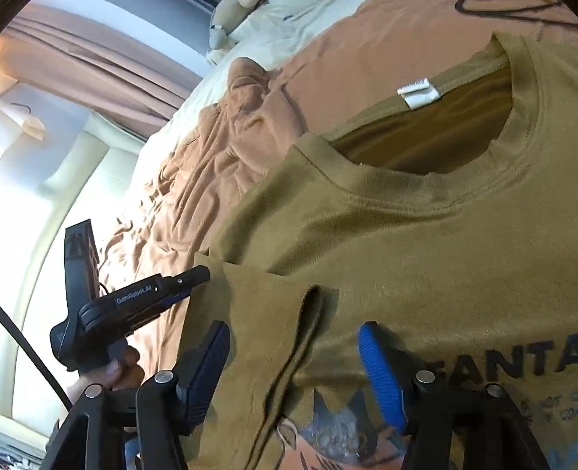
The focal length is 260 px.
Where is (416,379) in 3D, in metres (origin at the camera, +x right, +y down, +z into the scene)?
(0.040, 0.045, 0.066)

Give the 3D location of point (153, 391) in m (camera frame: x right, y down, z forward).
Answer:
(-0.042, 0.047, 0.062)

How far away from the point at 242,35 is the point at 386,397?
1360 millimetres

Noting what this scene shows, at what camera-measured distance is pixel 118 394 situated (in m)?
0.062

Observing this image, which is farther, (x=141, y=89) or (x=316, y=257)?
(x=141, y=89)

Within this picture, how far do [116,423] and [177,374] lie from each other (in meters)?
0.029

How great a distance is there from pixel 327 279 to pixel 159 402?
0.380ft

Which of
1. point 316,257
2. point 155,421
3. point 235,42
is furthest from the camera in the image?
point 235,42

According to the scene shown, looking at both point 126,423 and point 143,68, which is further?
point 143,68

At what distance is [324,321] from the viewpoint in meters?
0.147

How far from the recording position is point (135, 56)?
38.54 inches

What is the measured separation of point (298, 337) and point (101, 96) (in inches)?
67.15

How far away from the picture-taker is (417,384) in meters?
0.064

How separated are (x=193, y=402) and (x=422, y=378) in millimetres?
73

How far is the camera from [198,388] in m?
0.071

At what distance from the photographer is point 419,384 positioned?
64 millimetres

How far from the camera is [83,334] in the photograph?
0.489 ft

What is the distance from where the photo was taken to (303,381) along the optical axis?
0.143m

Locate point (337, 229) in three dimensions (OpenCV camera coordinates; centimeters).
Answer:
(3.0, -0.4, 16.0)

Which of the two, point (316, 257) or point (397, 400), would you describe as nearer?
point (397, 400)

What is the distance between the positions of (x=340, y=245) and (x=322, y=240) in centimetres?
1.2

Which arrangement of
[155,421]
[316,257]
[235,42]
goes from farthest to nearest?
[235,42], [316,257], [155,421]

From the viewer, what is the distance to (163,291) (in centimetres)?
19.0
